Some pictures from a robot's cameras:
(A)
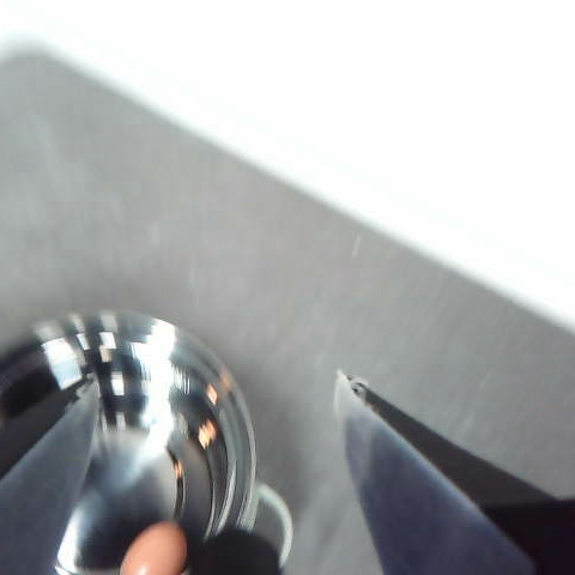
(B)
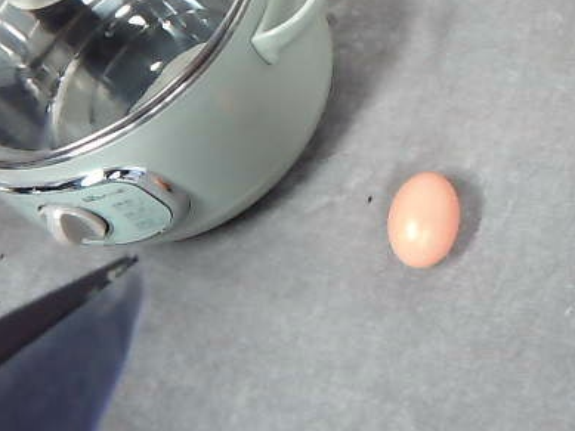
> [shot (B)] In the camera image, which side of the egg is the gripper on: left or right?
left
